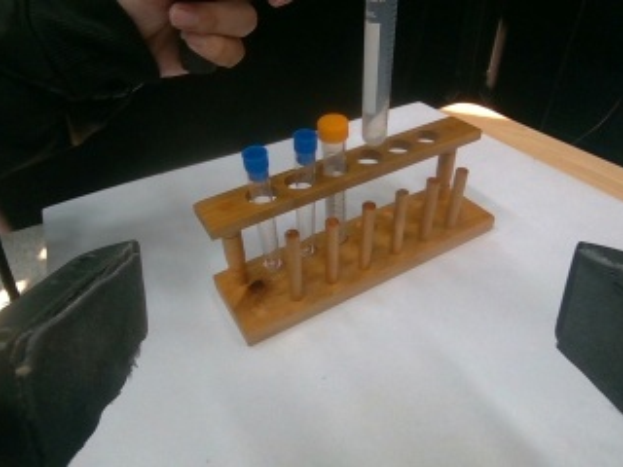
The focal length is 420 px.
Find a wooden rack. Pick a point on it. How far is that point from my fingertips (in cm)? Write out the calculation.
Where the fingertips would meet: at (340, 265), depth ~ 11.2 cm
Wooden rack: at (403, 232), depth ~ 32.7 cm
Forward = object depth - fingertip depth = 32.7 - 11.2 = 21.5 cm
Right of the fingertips ~ 6.7 cm
Down from the fingertips ~ -1.0 cm
Total distance = sqrt(forward**2 + right**2 + down**2) = sqrt(21.5**2 + 6.7**2 + (-1.0)**2) = 22.5 cm
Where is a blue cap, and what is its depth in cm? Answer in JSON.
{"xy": [254, 154], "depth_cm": 26.0}
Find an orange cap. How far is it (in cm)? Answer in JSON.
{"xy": [331, 125], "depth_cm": 27.9}
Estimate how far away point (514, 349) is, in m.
0.28
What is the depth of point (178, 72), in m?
0.29
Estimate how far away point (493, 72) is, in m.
1.46
